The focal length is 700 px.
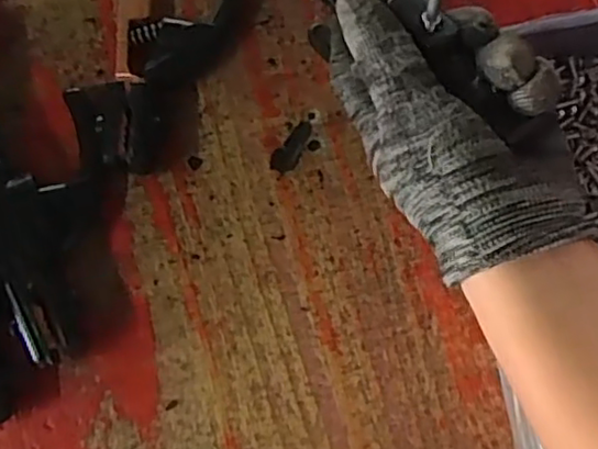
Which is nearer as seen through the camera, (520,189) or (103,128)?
(520,189)

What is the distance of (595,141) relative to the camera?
13.18 inches

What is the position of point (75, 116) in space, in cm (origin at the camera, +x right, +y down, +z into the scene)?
(-11.4, -5.5, 35.9)

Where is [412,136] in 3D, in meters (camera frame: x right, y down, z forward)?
(0.041, -0.031, 0.245)

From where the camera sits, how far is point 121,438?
34.4 centimetres

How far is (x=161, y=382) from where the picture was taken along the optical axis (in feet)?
1.136

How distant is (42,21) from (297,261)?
0.620ft

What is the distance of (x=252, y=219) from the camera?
35.4cm

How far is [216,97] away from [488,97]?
0.159 meters

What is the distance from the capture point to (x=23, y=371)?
0.340 m

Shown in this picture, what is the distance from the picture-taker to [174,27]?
35.6 cm

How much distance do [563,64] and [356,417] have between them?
0.658ft

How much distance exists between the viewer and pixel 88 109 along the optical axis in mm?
355

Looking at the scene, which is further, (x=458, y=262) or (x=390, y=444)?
(x=390, y=444)

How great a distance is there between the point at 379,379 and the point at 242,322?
7.2 centimetres

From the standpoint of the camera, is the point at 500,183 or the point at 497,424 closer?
the point at 500,183

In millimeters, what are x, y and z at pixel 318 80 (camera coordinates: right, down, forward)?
(10, -76, 362)

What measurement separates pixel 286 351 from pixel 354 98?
0.129m

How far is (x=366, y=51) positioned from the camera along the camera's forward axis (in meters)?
0.254

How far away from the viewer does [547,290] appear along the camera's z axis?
24.3 cm

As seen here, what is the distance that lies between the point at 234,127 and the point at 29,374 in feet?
0.502
